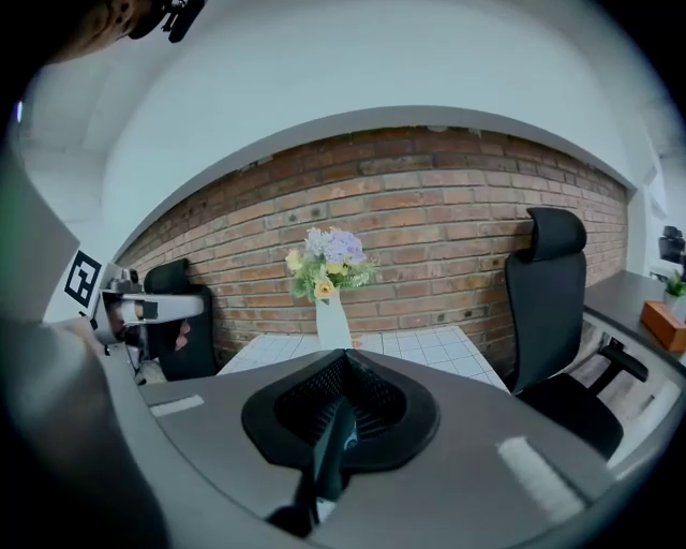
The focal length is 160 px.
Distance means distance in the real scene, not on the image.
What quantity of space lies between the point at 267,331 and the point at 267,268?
287 millimetres

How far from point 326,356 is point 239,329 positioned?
78.7 cm

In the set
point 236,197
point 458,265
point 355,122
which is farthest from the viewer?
point 236,197

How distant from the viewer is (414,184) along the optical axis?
444 millimetres

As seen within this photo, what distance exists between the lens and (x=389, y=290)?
20.57 inches

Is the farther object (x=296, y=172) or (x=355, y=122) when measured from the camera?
(x=296, y=172)

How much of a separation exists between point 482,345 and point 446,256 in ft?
1.401

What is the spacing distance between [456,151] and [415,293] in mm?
498

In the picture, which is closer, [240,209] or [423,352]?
[423,352]

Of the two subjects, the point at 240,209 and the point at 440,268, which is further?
the point at 240,209

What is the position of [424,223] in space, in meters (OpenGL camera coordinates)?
(0.252, 0.150, -0.464)

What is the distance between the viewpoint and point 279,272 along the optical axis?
0.571 meters

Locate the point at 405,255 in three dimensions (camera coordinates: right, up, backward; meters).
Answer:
(0.195, 0.050, -0.492)

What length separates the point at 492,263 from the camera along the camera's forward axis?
0.447 meters

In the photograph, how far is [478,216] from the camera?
428 millimetres

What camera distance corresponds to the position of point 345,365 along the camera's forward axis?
10.1 cm

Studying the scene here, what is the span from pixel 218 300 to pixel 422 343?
34.84 inches

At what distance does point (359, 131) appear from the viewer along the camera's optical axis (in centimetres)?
42.7

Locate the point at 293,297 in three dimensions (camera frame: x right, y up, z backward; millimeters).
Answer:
(-190, -97, -584)

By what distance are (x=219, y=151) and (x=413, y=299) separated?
81.0cm

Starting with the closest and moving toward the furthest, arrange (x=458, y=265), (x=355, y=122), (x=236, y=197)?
1. (x=355, y=122)
2. (x=458, y=265)
3. (x=236, y=197)

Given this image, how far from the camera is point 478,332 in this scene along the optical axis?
1.646 feet

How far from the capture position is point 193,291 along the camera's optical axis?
61.3 cm
